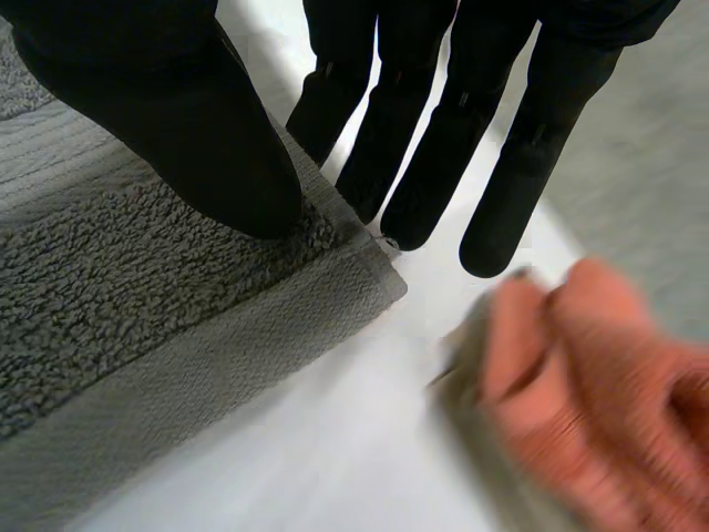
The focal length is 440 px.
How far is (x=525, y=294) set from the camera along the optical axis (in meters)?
0.288

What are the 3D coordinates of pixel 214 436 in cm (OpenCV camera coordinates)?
(-5.2, 6.7, 16.7)

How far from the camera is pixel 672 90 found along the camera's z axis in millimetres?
463

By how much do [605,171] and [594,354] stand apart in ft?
1.377

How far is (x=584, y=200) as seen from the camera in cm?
55.1

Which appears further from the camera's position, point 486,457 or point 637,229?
point 637,229

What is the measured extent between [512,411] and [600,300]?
0.378 feet

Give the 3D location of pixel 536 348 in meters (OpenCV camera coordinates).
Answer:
(0.094, 0.044, 0.221)

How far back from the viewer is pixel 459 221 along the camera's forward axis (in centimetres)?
38.2

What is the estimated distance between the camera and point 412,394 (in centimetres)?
24.4

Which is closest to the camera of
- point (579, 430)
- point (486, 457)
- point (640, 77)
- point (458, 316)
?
point (579, 430)

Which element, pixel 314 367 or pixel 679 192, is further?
pixel 679 192

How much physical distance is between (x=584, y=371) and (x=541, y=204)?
430mm

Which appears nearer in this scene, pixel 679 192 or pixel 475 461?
pixel 475 461

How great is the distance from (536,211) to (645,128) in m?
0.145

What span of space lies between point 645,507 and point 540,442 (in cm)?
4.8

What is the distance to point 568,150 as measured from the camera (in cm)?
53.9

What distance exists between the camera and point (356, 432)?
0.209 meters

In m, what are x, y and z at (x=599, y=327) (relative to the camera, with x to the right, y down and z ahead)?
(0.118, 0.031, 0.206)

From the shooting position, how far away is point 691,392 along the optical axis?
0.528 ft

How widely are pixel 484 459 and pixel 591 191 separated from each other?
429mm

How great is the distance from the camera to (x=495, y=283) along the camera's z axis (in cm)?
36.8

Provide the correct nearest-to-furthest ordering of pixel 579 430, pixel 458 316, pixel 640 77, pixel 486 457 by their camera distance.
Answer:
pixel 579 430
pixel 486 457
pixel 458 316
pixel 640 77
